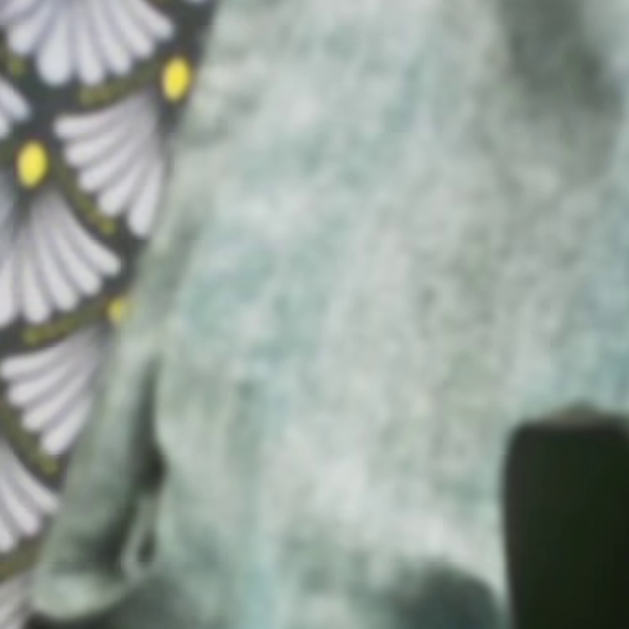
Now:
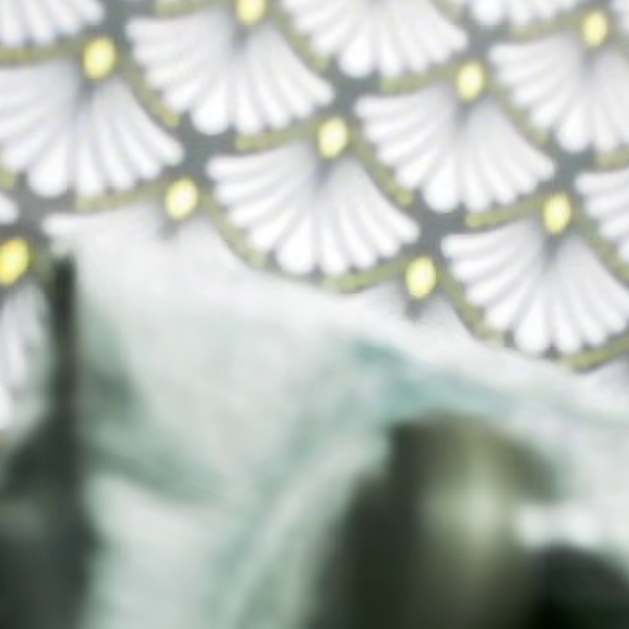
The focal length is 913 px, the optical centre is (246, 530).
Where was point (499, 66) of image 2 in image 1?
out of view
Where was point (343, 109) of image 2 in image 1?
out of view
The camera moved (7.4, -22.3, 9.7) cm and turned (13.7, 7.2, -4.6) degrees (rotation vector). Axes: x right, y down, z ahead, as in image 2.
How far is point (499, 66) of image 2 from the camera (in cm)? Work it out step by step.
Match in image 1: out of view, so can't triangulate
Estimated depth ≈ 15.2 cm
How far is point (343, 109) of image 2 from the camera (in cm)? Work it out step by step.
Match in image 1: out of view, so can't triangulate
Estimated depth ≈ 14.6 cm
